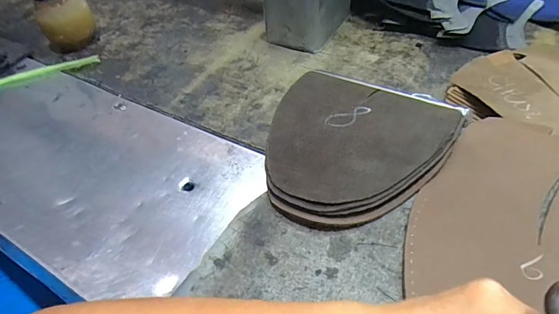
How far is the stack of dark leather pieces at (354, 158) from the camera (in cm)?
35.7
